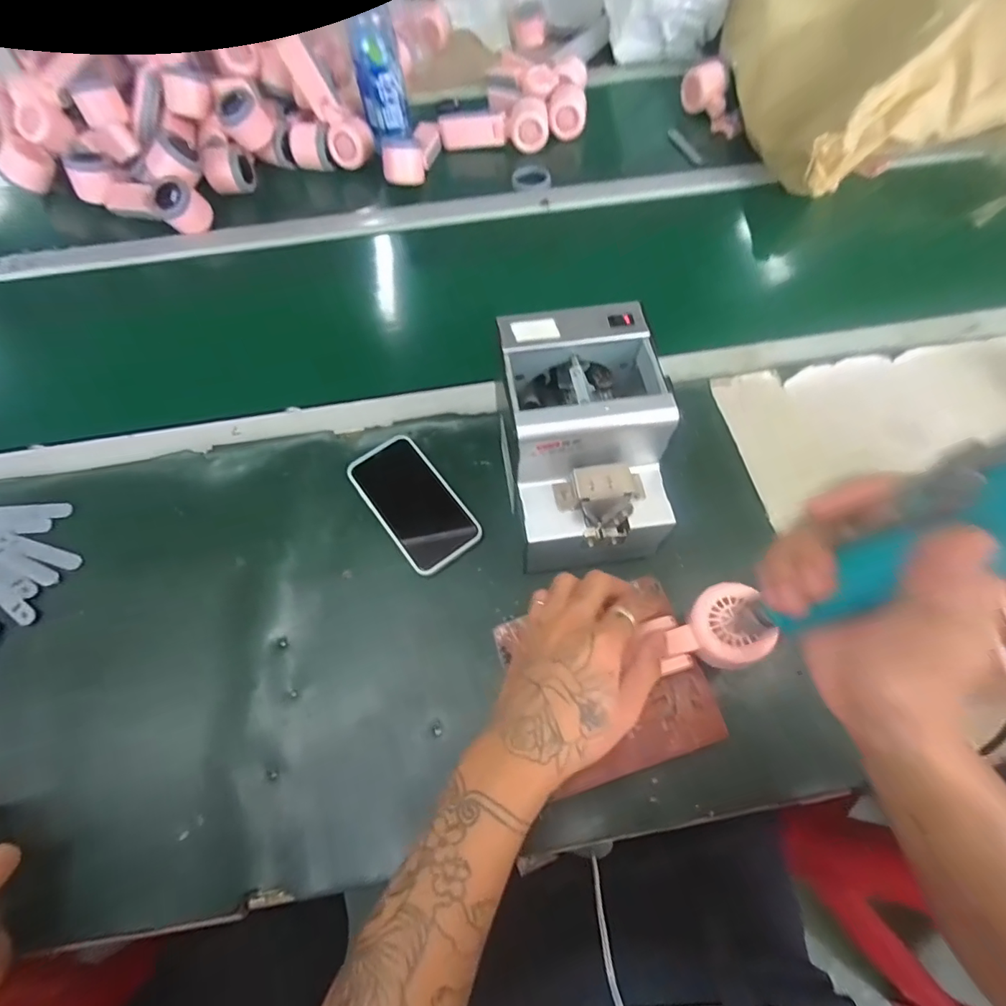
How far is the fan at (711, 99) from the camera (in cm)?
80.5
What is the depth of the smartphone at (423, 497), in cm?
49.1
